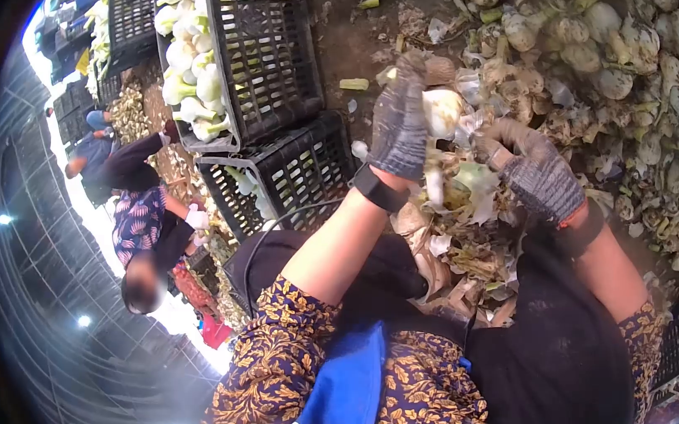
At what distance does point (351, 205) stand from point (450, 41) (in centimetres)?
31.0

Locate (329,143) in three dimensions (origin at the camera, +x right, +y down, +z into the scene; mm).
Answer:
(-21, -132, 487)

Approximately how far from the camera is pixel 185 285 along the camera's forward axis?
2.20 meters

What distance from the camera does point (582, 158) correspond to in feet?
0.87

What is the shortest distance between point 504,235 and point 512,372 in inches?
11.58

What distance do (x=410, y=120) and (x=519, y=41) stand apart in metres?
0.20

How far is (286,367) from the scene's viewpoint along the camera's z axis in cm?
18.7

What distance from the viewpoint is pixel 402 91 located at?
18.5cm

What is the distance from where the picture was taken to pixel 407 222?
0.51 meters

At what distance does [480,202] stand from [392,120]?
0.19 metres

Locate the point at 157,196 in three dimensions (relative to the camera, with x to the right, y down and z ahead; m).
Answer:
(-0.855, -0.064, 0.974)

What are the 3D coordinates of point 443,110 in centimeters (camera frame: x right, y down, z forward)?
(9.3, -9.3, 20.8)

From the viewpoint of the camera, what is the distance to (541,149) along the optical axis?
17.1 centimetres

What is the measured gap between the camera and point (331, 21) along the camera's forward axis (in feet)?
1.32

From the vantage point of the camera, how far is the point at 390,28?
1.154 ft

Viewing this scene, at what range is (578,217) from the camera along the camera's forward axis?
0.492 ft

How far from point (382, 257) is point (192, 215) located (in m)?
1.00

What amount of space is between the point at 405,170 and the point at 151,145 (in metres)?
1.40
